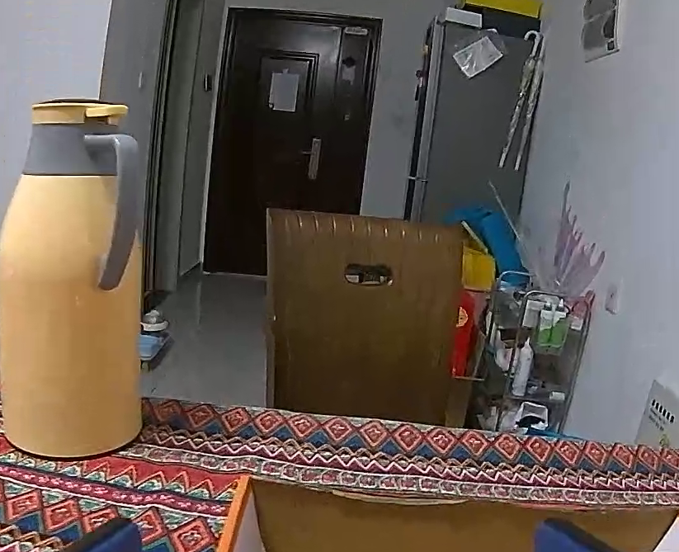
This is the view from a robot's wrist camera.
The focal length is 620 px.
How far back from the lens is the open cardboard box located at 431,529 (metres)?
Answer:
0.388 m.
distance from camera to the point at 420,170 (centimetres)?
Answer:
302.4 cm.
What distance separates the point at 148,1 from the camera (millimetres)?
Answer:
2862 mm.
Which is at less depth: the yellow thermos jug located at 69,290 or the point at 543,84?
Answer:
The yellow thermos jug located at 69,290.
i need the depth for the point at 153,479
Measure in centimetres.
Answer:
48.6 cm.
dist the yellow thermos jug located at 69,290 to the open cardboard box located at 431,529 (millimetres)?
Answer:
337 mm.
